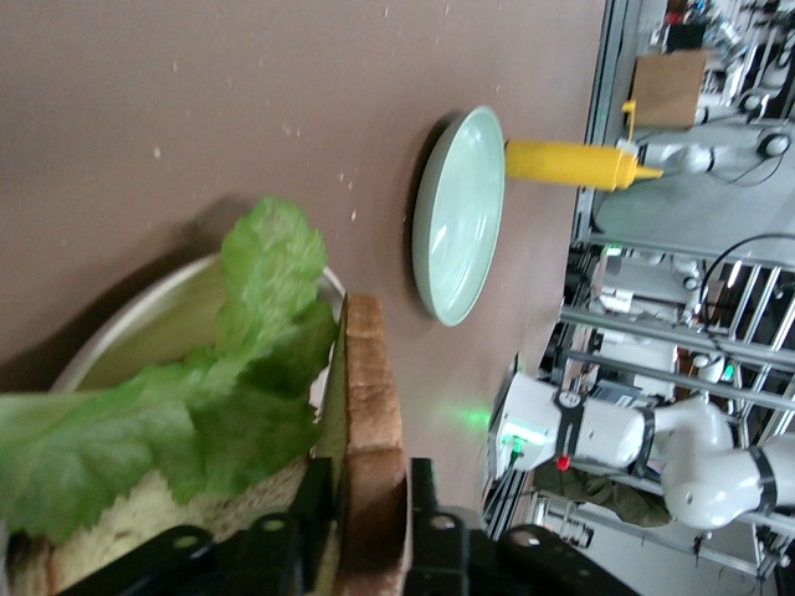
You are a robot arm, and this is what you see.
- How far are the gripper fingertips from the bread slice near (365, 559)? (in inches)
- 1.7 in
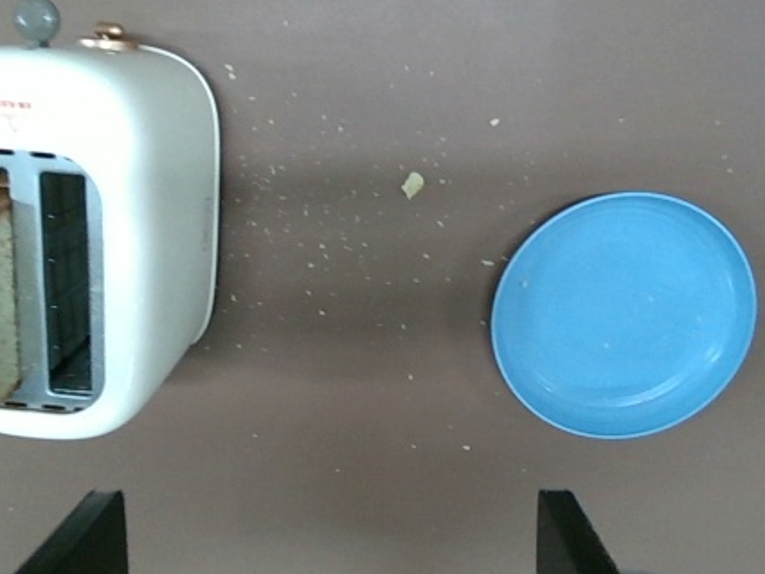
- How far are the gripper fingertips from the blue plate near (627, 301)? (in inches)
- 16.7 in
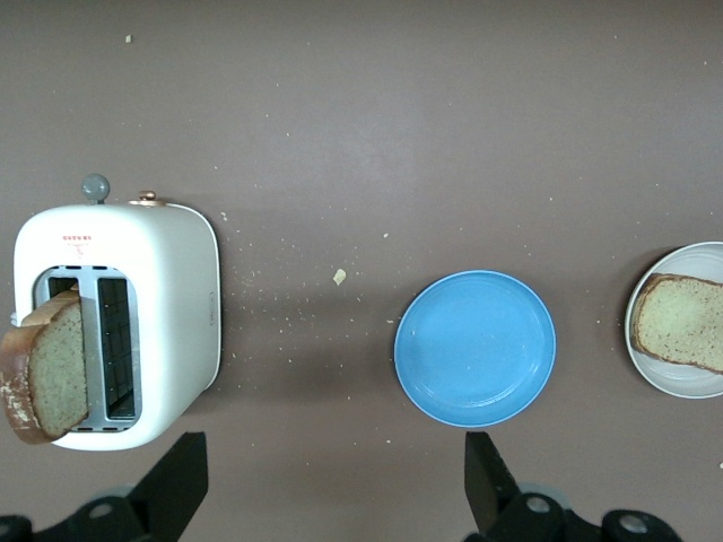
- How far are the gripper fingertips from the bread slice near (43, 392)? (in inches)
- 11.2 in
